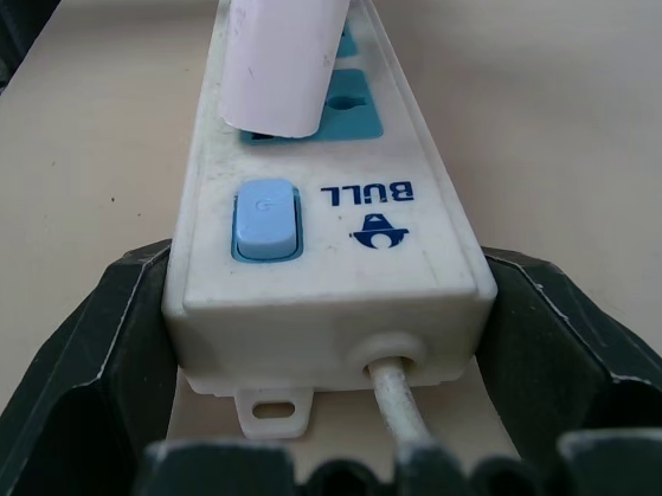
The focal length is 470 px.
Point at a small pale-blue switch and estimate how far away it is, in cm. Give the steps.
Pixel: (264, 219)
Edges: (233, 220), (299, 220)
Size in pixels = 299 − 233 = 66 px
Real size ≈ 1.2 cm
Distance = focal length × real size ÷ size in pixels = 470 × 1.2 ÷ 66 = 8.5 cm
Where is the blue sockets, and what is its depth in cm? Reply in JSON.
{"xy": [353, 104], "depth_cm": 11.7}
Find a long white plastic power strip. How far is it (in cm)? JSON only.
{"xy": [326, 249], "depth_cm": 8.3}
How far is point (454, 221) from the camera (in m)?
0.086
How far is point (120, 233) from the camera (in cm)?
13.7
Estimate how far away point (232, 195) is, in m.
0.094
